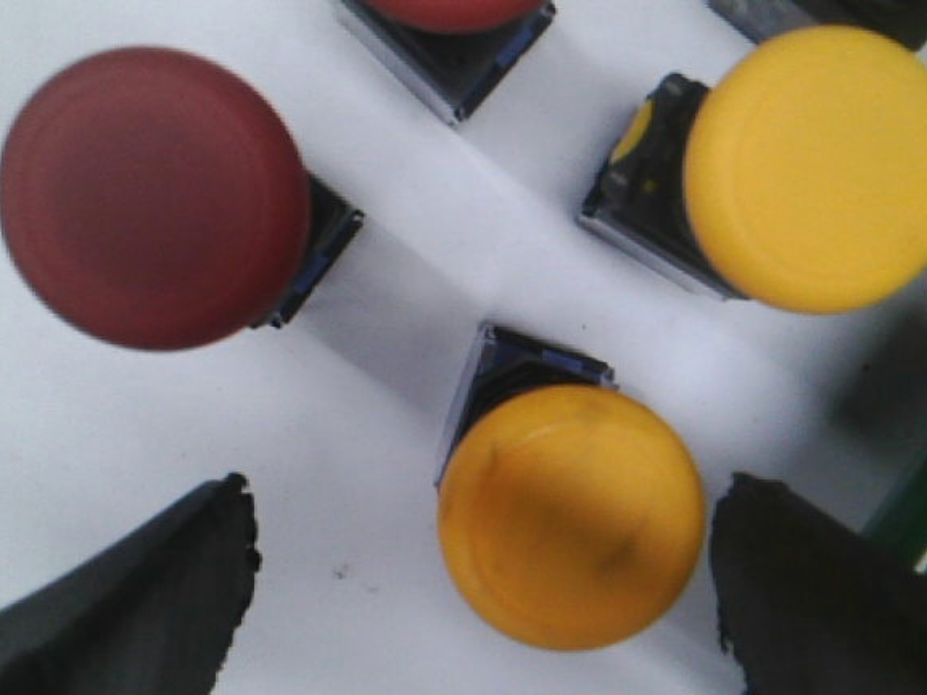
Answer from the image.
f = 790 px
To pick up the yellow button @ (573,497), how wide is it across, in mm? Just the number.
38
